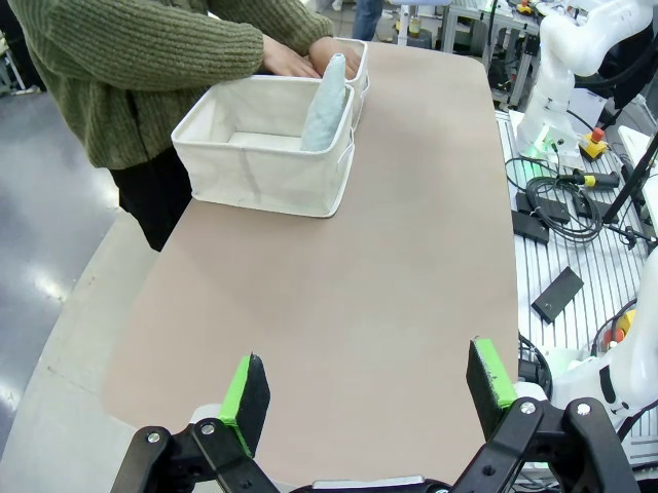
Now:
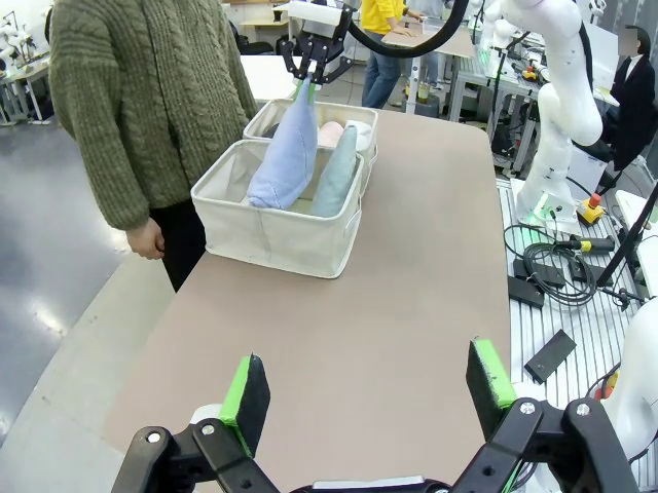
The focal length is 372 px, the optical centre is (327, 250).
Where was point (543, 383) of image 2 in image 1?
[551, 323]
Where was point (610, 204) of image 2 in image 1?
[610, 142]
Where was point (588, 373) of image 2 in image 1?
[597, 314]
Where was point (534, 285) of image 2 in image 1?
[538, 219]
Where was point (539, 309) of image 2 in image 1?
[544, 245]
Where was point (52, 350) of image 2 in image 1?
[54, 318]
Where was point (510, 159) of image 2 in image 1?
[507, 93]
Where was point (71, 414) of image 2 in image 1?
[77, 380]
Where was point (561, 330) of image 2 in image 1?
[568, 267]
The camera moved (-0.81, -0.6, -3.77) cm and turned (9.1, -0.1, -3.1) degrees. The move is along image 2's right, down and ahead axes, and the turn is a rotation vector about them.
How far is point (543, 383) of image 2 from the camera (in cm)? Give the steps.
In image 1: (551, 323)
Lens distortion: too large to triangulate
Estimated depth ≈ 65.6 cm
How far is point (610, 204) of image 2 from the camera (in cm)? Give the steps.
In image 1: (610, 142)
Lens distortion: too large to triangulate
Estimated depth ≈ 242.7 cm
